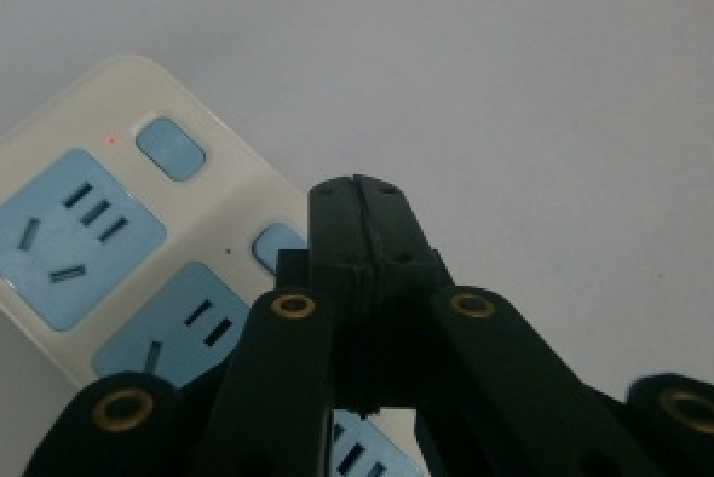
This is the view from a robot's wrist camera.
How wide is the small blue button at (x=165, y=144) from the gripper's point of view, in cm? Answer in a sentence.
The width across the small blue button at (x=165, y=144) works out to 1.1 cm.
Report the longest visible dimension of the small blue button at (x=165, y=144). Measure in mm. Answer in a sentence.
The true length of the small blue button at (x=165, y=144), not its pixel size, is 17 mm.
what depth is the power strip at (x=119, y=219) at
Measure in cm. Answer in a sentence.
The distance between the lens and the power strip at (x=119, y=219) is 12.9 cm.
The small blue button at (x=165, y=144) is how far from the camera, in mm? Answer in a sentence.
The small blue button at (x=165, y=144) appears at a camera distance of 138 mm.
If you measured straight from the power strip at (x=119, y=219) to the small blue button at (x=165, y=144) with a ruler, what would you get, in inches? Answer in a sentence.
Taking depth into account, the power strip at (x=119, y=219) and the small blue button at (x=165, y=144) are 0.9 in apart.
